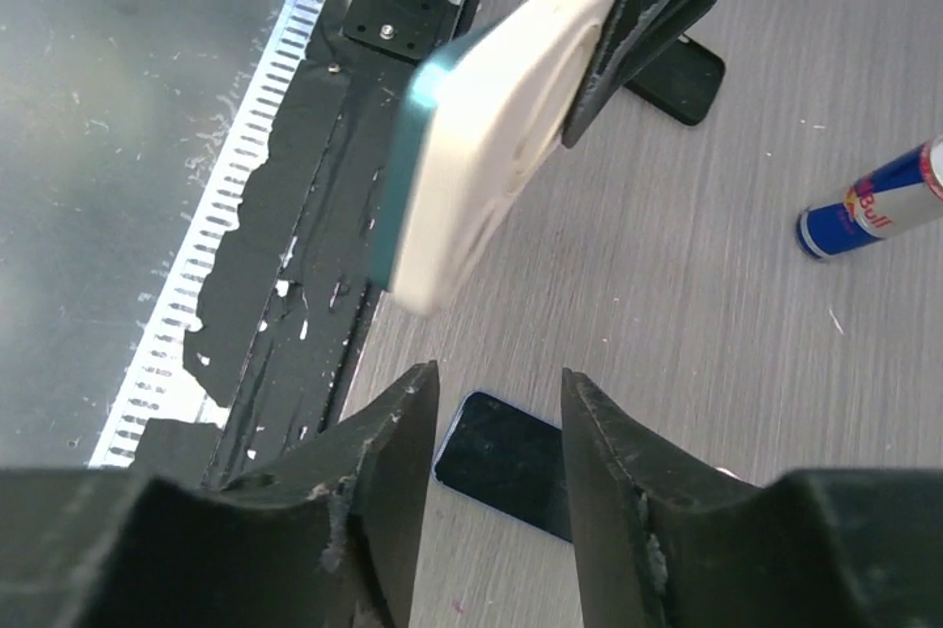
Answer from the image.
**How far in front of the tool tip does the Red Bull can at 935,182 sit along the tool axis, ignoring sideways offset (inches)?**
8.8 in.

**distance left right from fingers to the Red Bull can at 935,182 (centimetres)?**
Right by 28.5 cm.

